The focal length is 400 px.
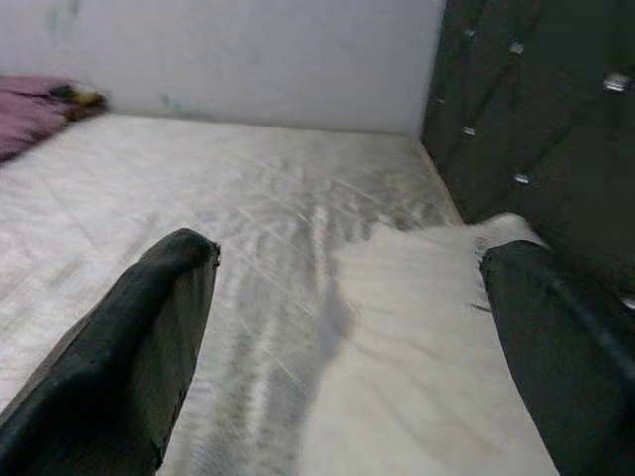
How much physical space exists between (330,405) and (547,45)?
59.6 cm

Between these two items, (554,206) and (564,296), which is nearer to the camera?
(564,296)

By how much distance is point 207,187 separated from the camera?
963 millimetres

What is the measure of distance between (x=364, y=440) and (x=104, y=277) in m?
0.533

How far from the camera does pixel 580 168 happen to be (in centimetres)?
51.2

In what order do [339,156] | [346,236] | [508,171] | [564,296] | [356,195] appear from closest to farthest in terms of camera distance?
[564,296]
[508,171]
[346,236]
[356,195]
[339,156]

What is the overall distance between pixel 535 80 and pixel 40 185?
40.08 inches

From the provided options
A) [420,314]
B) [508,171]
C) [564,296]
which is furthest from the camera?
[508,171]

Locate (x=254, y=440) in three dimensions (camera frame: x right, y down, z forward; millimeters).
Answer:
(-74, 237, 467)

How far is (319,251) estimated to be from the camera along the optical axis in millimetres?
781

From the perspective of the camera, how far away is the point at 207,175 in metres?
1.018

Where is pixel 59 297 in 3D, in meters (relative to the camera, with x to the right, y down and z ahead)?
(-0.403, 0.098, 0.631)

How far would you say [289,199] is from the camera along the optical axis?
936 millimetres

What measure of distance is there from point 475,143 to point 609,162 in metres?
0.398

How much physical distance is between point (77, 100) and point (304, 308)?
1088mm

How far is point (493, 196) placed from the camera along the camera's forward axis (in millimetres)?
746

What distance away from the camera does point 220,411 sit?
493 millimetres

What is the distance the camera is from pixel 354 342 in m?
0.420

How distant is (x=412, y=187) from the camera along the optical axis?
102.0 centimetres

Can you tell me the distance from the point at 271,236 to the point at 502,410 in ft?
1.854

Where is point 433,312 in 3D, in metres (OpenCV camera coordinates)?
(0.115, 0.079, 0.412)

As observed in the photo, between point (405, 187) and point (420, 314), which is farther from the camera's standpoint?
point (405, 187)
